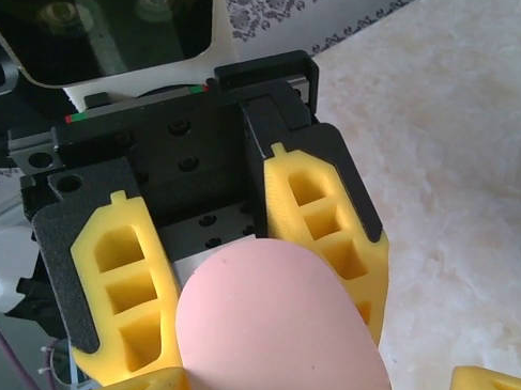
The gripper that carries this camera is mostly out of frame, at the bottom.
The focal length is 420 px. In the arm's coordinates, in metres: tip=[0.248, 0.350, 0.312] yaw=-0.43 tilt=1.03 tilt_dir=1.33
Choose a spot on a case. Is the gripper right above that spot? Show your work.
Case: at (282, 363)
Where the gripper would land: (322, 387)
Offset right in the picture ≈ -0.006 m
Offset up in the picture ≈ 0.003 m
Picture right, in the arm's axes = (cos(yaw), sin(yaw)) = (cos(-0.43), sin(-0.43)) = (0.909, -0.417)
Picture up, in the arm's axes = (-sin(yaw), cos(yaw)) = (0.417, 0.909)
Move = offset right * picture right + offset up * picture up = -0.006 * (0.909, -0.417) + 0.003 * (0.417, 0.909) = (-0.004, 0.005) m
Target = tip + move = (0.248, 0.350) + (-0.004, 0.005) = (0.244, 0.355) m
Length of the move = sqrt((-0.004)^2 + 0.005^2) = 0.006 m
Lined up (within 0.02 m)? 0.006 < 0.02, so yes
